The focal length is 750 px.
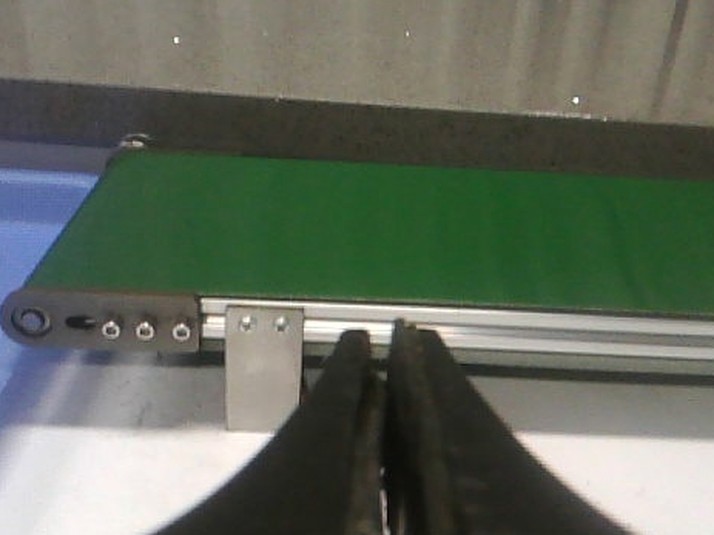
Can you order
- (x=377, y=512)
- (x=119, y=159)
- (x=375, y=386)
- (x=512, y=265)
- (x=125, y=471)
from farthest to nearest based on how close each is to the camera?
(x=119, y=159), (x=512, y=265), (x=125, y=471), (x=375, y=386), (x=377, y=512)

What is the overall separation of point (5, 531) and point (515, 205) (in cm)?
28.6

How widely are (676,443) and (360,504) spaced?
339mm

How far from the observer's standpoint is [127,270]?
34.9cm

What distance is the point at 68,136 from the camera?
50.6cm

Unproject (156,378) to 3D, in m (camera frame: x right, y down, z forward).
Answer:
(-0.101, 0.056, 0.395)

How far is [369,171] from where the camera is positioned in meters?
0.45

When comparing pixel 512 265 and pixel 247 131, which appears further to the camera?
pixel 247 131

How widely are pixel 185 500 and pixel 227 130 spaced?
256mm

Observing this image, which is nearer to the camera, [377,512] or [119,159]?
[377,512]

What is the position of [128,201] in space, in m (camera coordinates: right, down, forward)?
(-0.120, -0.035, 0.406)

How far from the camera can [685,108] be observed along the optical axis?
52.8 centimetres

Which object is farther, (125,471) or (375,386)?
(125,471)

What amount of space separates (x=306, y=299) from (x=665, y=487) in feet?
0.60

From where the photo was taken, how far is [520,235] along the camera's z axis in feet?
1.30

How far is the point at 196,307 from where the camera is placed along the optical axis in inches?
13.02

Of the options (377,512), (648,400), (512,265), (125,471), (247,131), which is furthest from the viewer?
(247,131)

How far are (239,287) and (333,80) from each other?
237mm

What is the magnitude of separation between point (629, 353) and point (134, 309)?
0.728ft

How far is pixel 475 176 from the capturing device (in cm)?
45.3

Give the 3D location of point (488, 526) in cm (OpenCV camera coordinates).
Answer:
(1.2, 2.3, 6.9)

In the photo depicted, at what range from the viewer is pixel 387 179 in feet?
1.45

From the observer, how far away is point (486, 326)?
33.9cm
